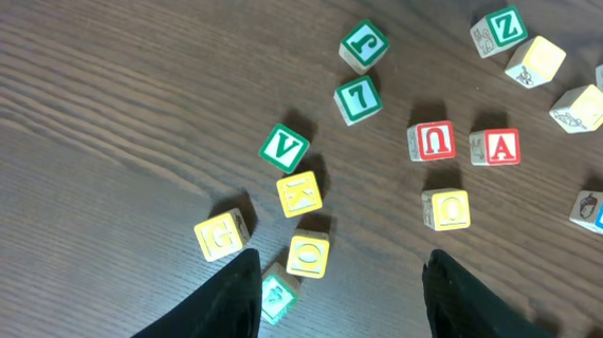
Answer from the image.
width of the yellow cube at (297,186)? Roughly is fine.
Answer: ~3 cm.
